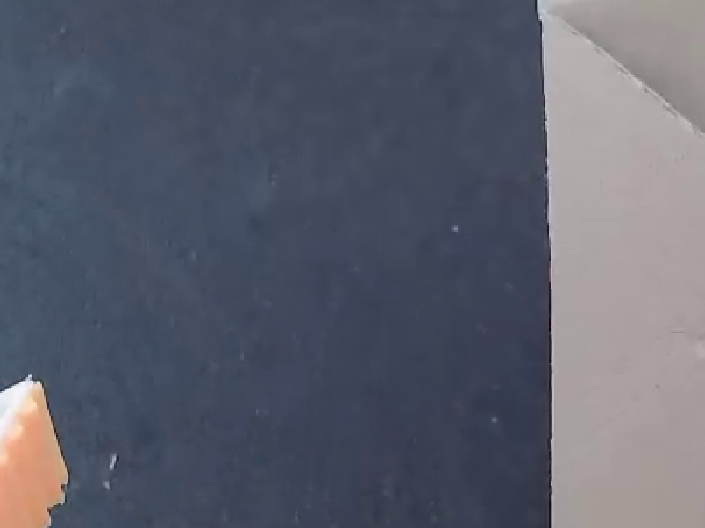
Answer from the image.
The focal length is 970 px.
As for the spot at (x=411, y=13) and the spot at (x=358, y=520), the farther away is the spot at (x=411, y=13).
Measured point to point, the spot at (x=376, y=7) and the spot at (x=395, y=423) are 0.157 m apart.
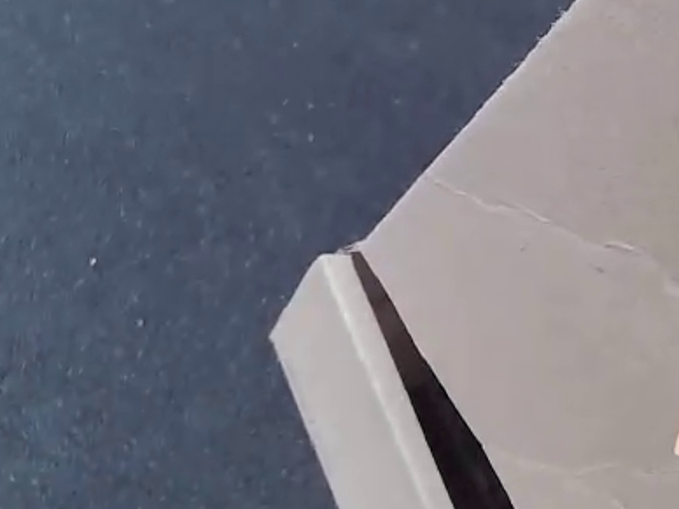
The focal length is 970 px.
As for the spot at (x=21, y=415) and the spot at (x=86, y=27), the farther away is the spot at (x=86, y=27).
Measured point to point, the spot at (x=21, y=415) and the spot at (x=86, y=27) are 0.123 m apart.
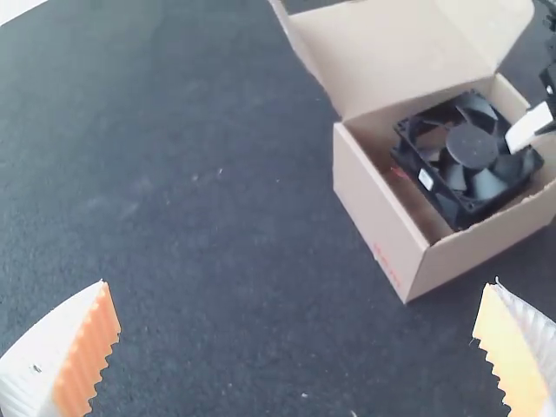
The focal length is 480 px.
Measured point to point, the spot at (x=362, y=287) and the spot at (x=454, y=26) are 0.257 m apart.
